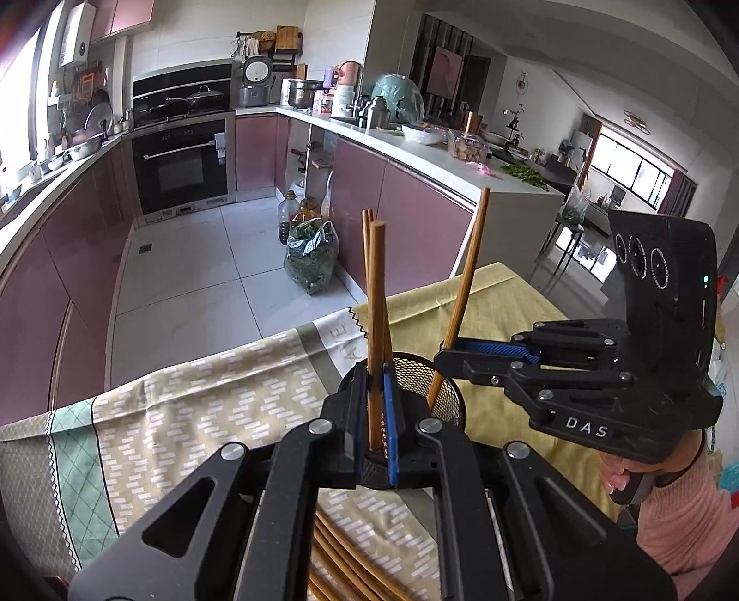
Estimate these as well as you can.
Input: How far into the scene is the oven at (182, 162), counting from the camera (m)?
Output: 1.58
Input: How far does the spot at pixel (216, 94) lie from the point of view of this shot (m)?
Output: 1.49
Input: Report the depth value at the patterned tablecloth at (194, 384). Give it in m.
Output: 0.24
Input: Depth to the spot at pixel (173, 479), please. Give it in m.
Output: 0.17
Input: Find the depth of the spot at pixel (273, 199). Give it in m.
Output: 2.19
